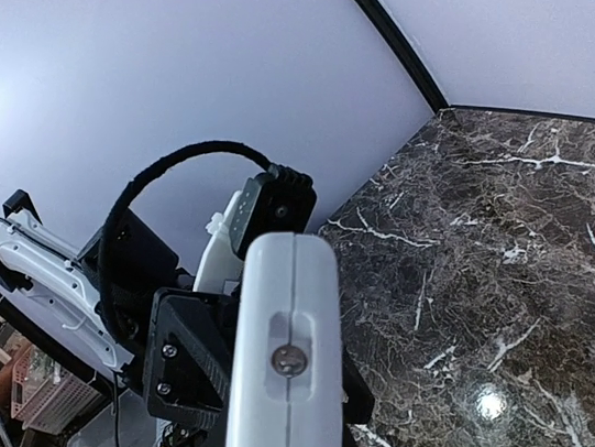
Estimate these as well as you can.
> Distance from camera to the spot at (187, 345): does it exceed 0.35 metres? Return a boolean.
False
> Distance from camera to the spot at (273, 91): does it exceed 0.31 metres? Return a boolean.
True
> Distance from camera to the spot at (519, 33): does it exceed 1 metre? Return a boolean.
False
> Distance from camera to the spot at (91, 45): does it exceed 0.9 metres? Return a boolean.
False
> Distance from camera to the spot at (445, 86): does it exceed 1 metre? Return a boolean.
False
